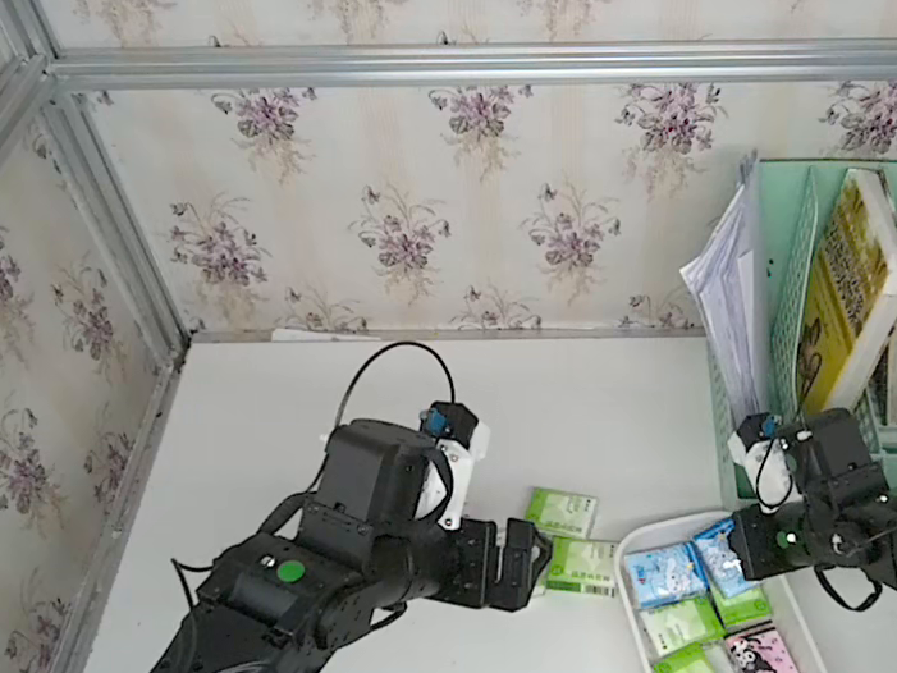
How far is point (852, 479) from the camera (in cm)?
74.5
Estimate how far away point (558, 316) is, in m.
1.256
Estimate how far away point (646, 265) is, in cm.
118.2
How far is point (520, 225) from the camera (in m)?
1.153
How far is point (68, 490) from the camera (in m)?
1.029
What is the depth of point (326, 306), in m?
1.235
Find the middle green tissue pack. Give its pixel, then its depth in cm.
(681, 623), 93.2 cm
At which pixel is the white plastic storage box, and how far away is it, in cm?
(731, 655), 92.0 cm
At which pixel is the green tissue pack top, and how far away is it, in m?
(553, 513), 1.025 m
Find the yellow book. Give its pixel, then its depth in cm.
(866, 270), 95.2 cm
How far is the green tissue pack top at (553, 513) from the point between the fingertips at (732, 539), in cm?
20.1
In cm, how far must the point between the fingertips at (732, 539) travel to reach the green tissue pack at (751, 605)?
6.9
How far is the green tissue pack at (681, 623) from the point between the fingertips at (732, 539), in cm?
9.9
